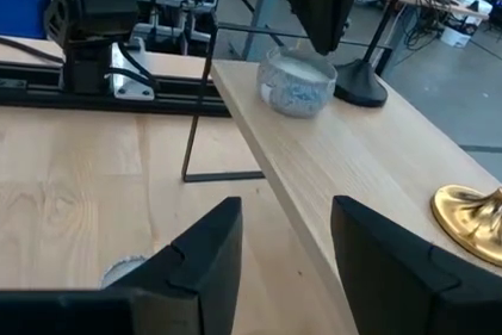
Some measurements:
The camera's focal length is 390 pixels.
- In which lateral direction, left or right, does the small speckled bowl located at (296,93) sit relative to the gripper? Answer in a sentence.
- To center on the small speckled bowl, the arm must translate right.
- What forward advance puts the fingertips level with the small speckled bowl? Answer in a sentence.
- Looking down the gripper's axis, the fingertips are behind the small speckled bowl by 18.4cm.
